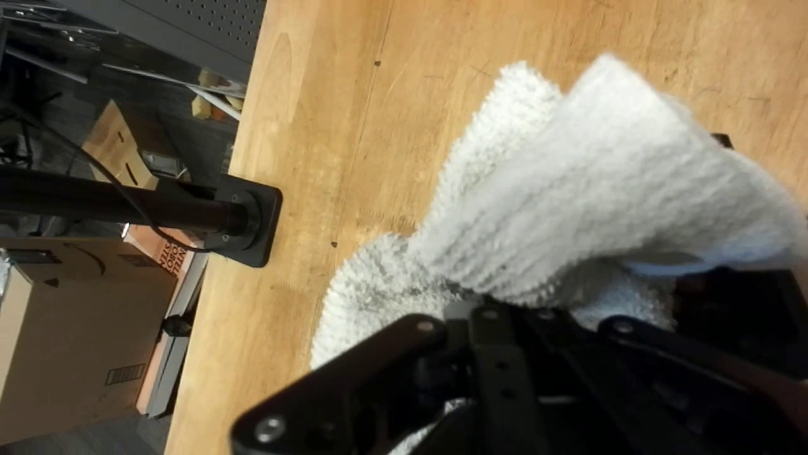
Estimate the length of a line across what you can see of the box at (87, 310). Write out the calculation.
Real span: about 39.7 cm
Edges: (87, 239), (87, 423)
Span in the image = 423 - 239 = 184 px
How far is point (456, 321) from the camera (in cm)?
12.3
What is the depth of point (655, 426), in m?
0.076
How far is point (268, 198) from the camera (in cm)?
43.1
